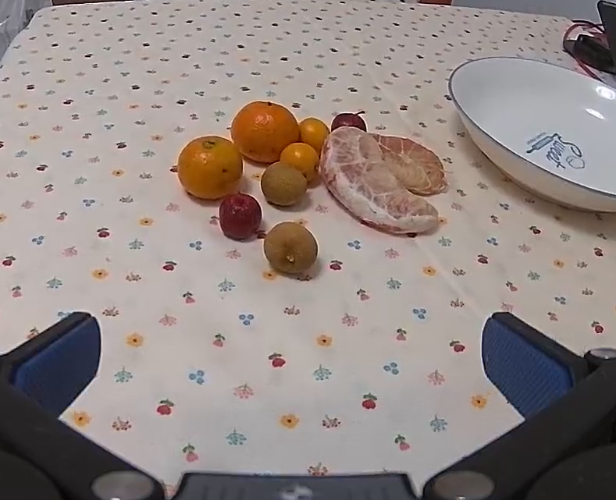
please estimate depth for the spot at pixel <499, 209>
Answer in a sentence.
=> The spot at pixel <499, 209> sits about 37.5 cm away.
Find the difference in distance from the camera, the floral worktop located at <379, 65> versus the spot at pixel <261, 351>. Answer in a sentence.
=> The floral worktop located at <379, 65> sits 24.9 cm further back.
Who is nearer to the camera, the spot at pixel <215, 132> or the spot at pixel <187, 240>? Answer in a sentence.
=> The nearer one is the spot at pixel <187, 240>.
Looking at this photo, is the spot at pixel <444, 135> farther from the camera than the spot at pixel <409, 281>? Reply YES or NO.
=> YES
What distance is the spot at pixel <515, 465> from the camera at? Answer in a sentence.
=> Its depth is about 6.8 cm.
